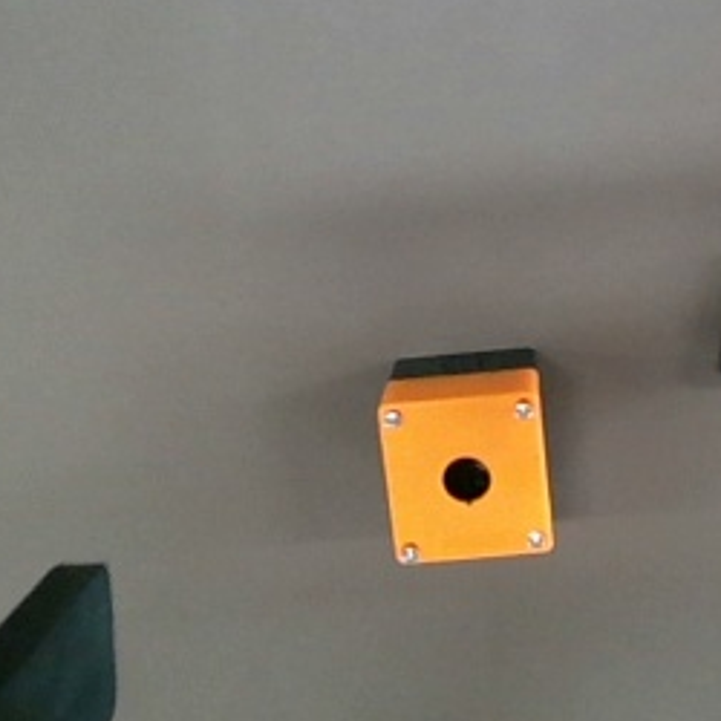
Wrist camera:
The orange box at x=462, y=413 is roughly seventy-one millimetres across.
